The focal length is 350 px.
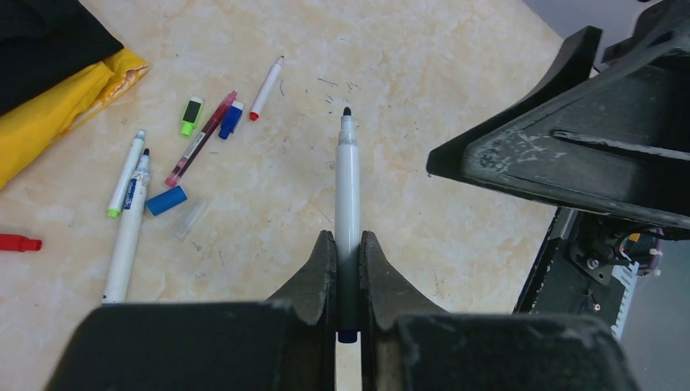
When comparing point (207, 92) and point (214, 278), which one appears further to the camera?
point (207, 92)

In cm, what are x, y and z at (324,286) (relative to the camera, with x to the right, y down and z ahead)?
(-0.7, 2.4, 9.1)

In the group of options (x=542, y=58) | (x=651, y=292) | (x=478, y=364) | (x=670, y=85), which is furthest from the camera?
(x=542, y=58)

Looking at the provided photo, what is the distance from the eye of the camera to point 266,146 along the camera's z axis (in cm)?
35.9

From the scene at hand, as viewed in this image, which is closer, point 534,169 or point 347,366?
point 534,169

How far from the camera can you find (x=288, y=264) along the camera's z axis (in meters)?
0.334

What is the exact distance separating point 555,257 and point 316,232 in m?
0.306

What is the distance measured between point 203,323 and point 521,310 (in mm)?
451

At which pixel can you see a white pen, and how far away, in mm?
(347, 183), 129 mm

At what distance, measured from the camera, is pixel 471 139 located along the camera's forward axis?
189 mm

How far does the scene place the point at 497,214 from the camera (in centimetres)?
43.1

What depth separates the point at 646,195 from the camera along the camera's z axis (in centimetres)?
13.1

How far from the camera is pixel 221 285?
310 millimetres

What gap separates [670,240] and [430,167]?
1.642 feet

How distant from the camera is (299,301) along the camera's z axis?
8.1cm

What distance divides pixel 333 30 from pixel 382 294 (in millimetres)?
408

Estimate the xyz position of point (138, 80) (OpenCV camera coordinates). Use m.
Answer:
(-0.204, -0.111, 0.334)

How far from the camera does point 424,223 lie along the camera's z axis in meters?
0.395
